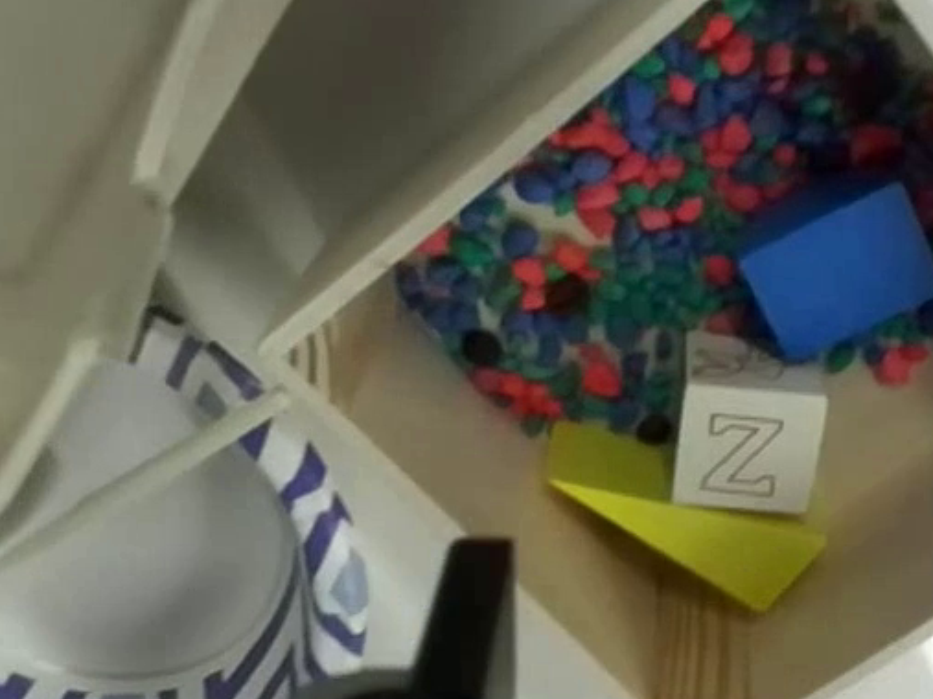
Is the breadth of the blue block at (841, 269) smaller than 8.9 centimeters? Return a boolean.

true

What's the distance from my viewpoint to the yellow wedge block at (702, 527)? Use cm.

29.9 centimeters, roughly.

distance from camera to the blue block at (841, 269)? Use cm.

That's 27.6 centimeters.

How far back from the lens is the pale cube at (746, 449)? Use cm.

Depth: 28.7 centimeters.

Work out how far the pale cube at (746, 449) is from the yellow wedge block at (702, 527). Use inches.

Around 0.9 inches.

